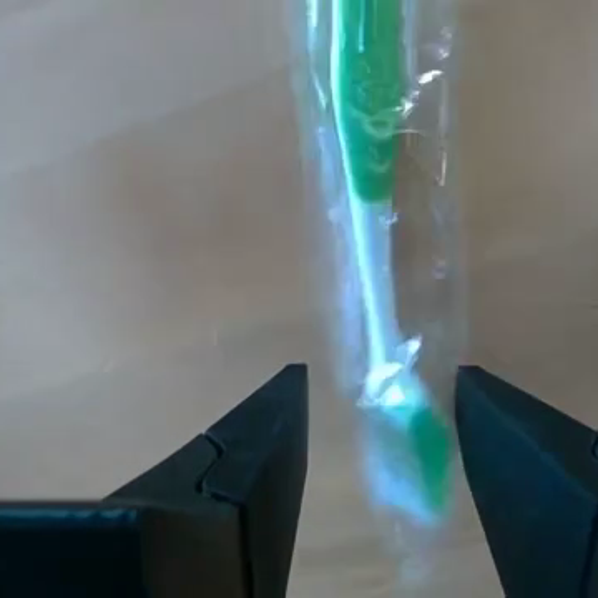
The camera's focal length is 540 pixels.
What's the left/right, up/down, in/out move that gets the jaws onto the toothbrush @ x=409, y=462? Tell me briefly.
0.008 meters right, 0.020 meters down and 0.005 meters forward to reach the toothbrush @ x=409, y=462.
